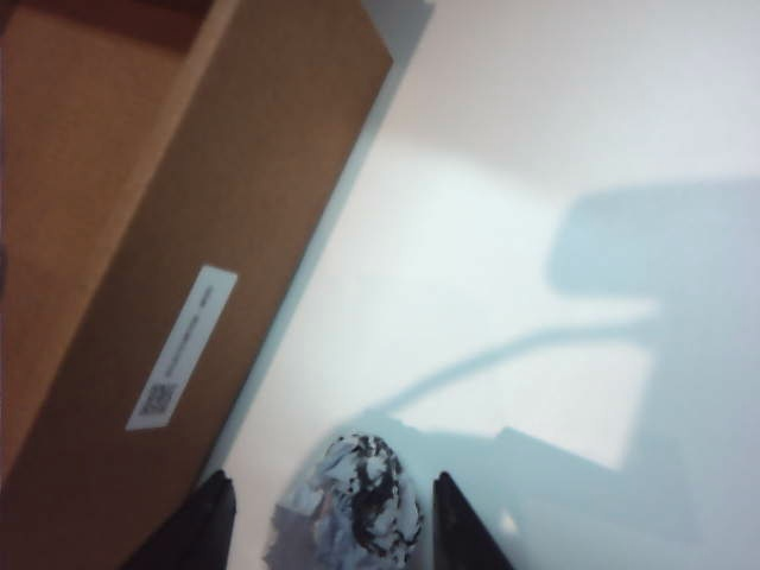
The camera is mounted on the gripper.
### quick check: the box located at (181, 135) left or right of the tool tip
My answer: left.

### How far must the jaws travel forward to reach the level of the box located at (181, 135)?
4.8 centimetres.

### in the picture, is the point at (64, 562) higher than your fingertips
No.

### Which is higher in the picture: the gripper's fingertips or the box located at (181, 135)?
In the picture, the box located at (181, 135) appears higher than the gripper's fingertips.

